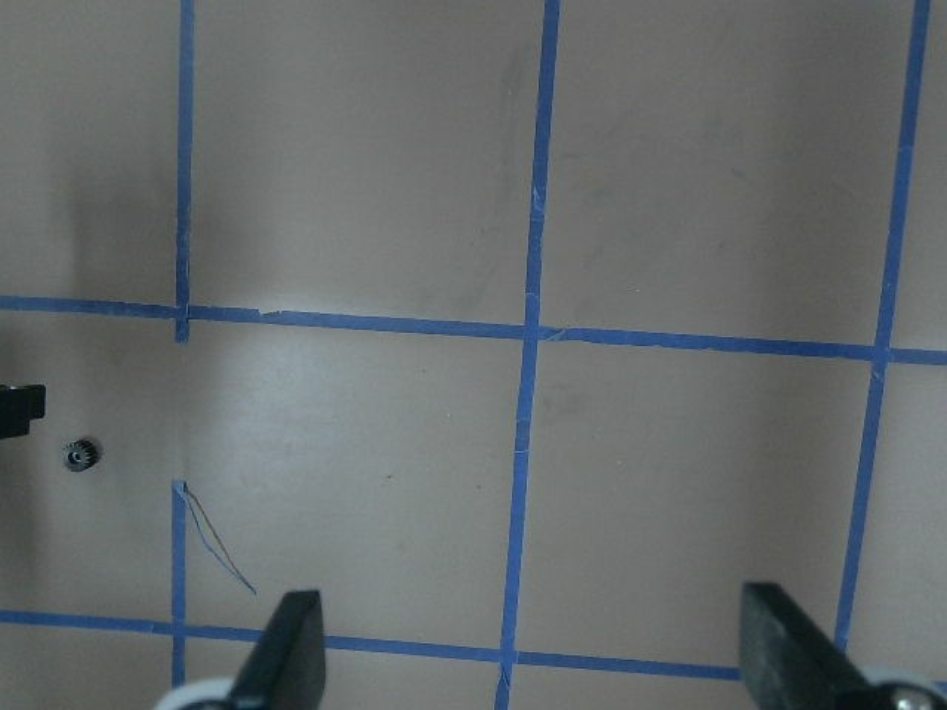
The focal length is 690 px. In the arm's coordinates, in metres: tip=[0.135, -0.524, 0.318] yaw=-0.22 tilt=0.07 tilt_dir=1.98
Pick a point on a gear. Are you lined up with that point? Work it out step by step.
Gear: at (80, 454)
Spot straight below the gripper: (515, 413)
Error right in the image ≈ -0.312 m
Error up in the image ≈ -0.025 m
Image right, in the arm's axes = (cos(yaw), sin(yaw)) = (cos(-0.22), sin(-0.22)) = (0.976, -0.218)
Image up, in the arm's axes = (-sin(yaw), cos(yaw)) = (0.218, 0.976)
Move = error right * image right + error up * image up = -0.312 * (0.976, -0.218) + (-0.025) * (0.218, 0.976) = (-0.310, 0.044) m
New position = tip + move = (0.135, -0.524) + (-0.310, 0.044) = (-0.175, -0.480) m
Length of the move = sqrt((-0.310)^2 + 0.044^2) = 0.313 m
Lined up (within 0.02 m)? 0.313 >= 0.02, so no
